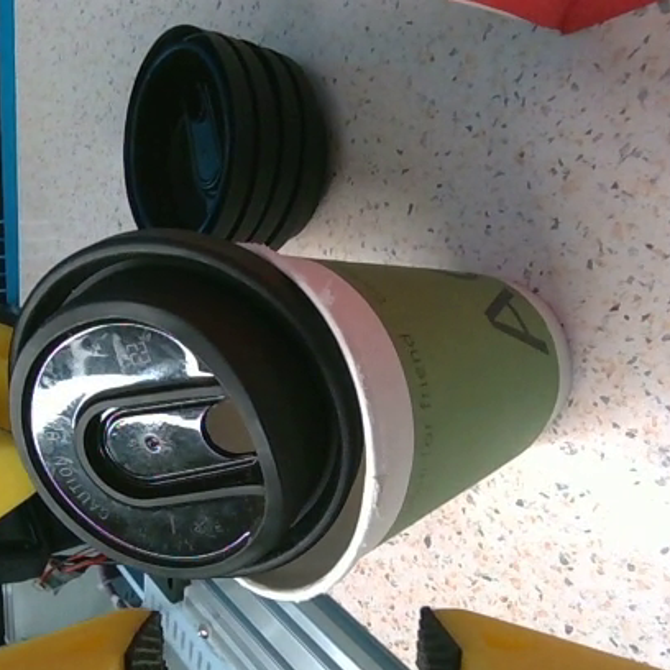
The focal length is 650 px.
[request] Teleop check — nudging the hand 0.14 m forward, would it still be short of the cup located at column 458, row 394?
[reply] No
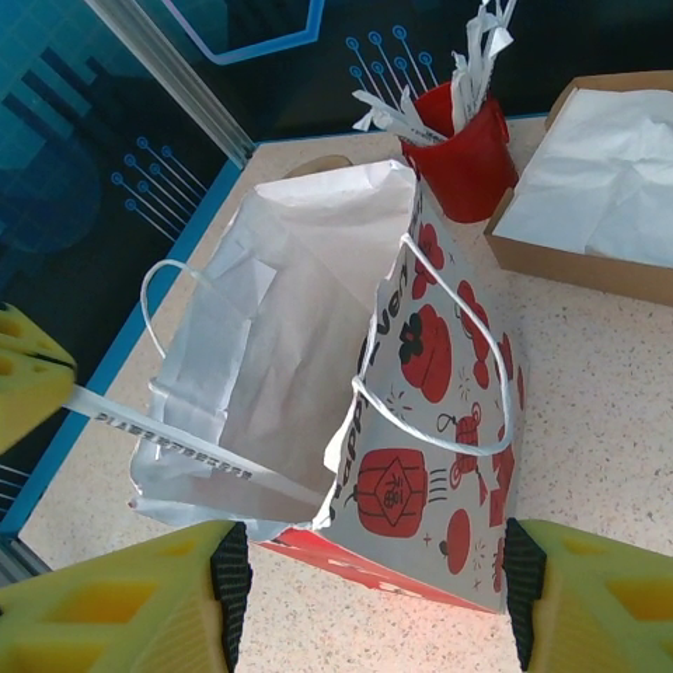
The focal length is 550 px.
[request] Teleop check — nudging the hand 0.24 m forward, would it still be short of the thin white paper-wrapped straw located at column 182, row 446?
[reply] No
